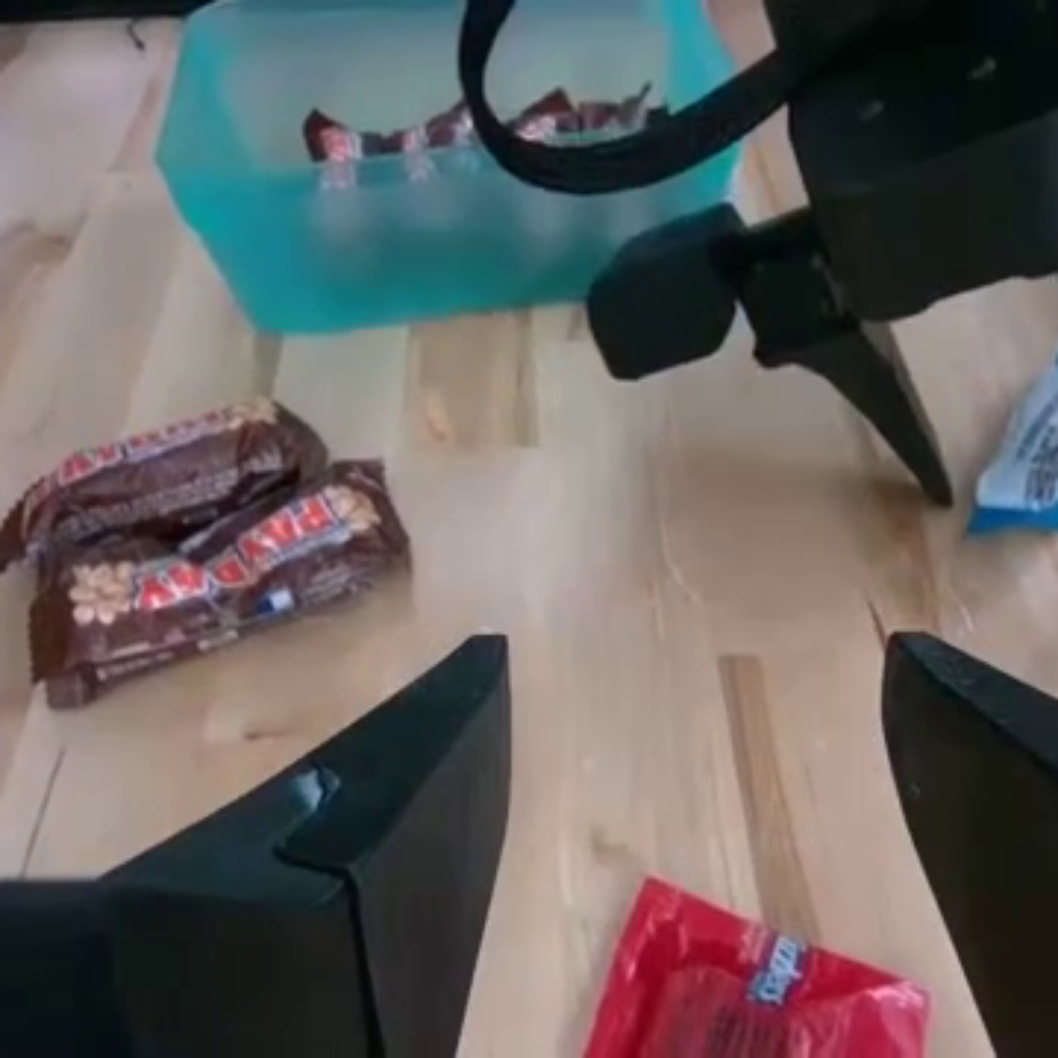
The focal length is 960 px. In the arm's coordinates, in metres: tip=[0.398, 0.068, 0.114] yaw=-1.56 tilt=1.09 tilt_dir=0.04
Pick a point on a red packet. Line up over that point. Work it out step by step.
Red packet: pixel (753, 988)
Where the gripper would land: (709, 992)
Error right in the image ≈ 0.009 m
Error up in the image ≈ 0.000 m
Image right, in the arm's axes = (cos(yaw), sin(yaw)) = (cos(-1.56), sin(-1.56)) = (0.011, -1.000)
Image up, in the arm's axes = (-sin(yaw), cos(yaw)) = (1.000, 0.011)
Move = error right × image right + error up × image up = 0.009 × (0.011, -1.000) + 0.000 × (1.000, 0.011) = (0.000, -0.009) m
Goal = tip + move = (0.398, 0.068) + (0.000, -0.009) = (0.398, 0.059) m
Distance to move = √(0.000² + (-0.009)²) = 0.009 m
Lined up before moving (within 0.02 m)? 0.009 < 0.02, so yes
